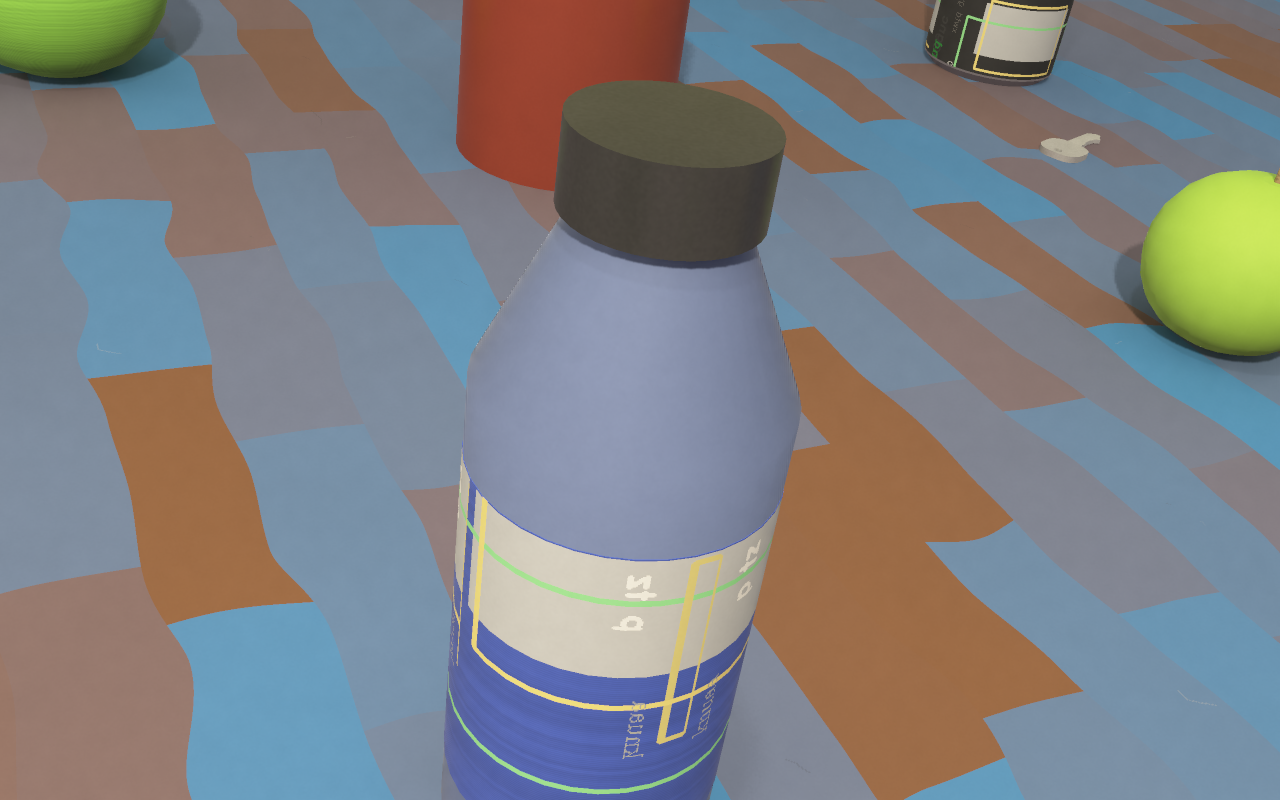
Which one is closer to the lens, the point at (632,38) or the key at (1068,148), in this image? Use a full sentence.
From the camera's viewpoint, the closer of the point at (632,38) and the key at (1068,148) is the point at (632,38).
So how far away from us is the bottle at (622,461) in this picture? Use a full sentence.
The image puts the bottle at (622,461) at a depth of 170 millimetres.
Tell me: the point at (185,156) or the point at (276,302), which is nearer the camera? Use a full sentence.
Between the point at (276,302) and the point at (185,156), the nearer to the camera turns out to be the point at (276,302).
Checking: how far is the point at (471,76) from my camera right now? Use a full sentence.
The point at (471,76) appears at a camera distance of 465 millimetres.
